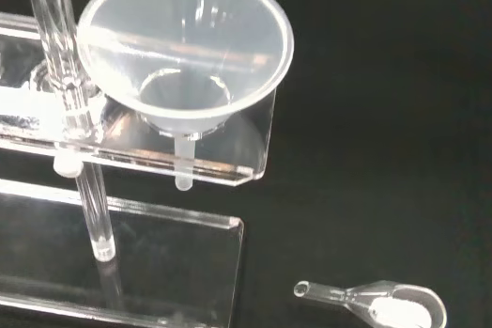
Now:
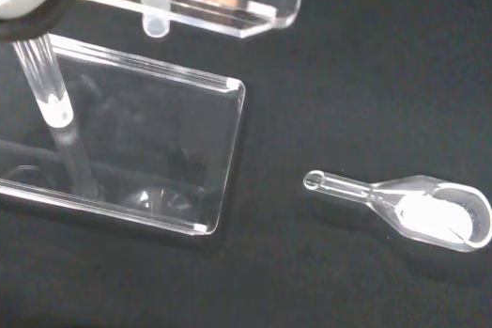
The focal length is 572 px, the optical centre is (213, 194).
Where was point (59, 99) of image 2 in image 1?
[106, 239]
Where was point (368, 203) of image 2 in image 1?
[346, 305]
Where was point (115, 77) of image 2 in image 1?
[144, 222]
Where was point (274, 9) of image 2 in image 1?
[252, 169]
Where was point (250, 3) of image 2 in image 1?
[238, 166]
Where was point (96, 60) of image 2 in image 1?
[130, 211]
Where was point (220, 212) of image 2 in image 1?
[230, 318]
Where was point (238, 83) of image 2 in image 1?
[238, 220]
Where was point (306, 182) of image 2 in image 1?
[295, 291]
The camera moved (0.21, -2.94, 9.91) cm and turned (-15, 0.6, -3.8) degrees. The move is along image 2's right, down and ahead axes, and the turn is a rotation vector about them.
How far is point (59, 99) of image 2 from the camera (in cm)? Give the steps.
Same point in image 1: (106, 239)
Lens distortion: small
With the camera's turn undone = (106, 239) rotated by (15, -0.6, 3.8) degrees = (100, 80)
Parallax in x = 100 − 59 = 41 px
Pixels from centre = 100 − 213 = -113 px
Depth = (focal length × move right − pixels from centre × move ahead) ÷ parallax = (572 × 0.21 − (-113) × 9.91) ÷ 41 = (120.12 − (-1119.83)) ÷ 41 = 1239.95 ÷ 41 = 30.2 cm
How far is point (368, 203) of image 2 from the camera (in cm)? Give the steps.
Same point in image 1: (346, 305)
Lens distortion: small
With the camera's turn undone = (346, 305) rotated by (15, -0.6, 3.8) degrees = (335, 162)
Parallax in y = 162 − 203 = -41 px
Pixels from centre = 162 − 194 = -32 px
Depth = (focal length × move down − pixels from centre × move ahead) ÷ parallax = (572 × (-2.94) − (-32) × 9.91) ÷ (-41) = (-1681.68 − (-317.12)) ÷ (-41) = -1364.56 ÷ (-41) = 33.3 cm
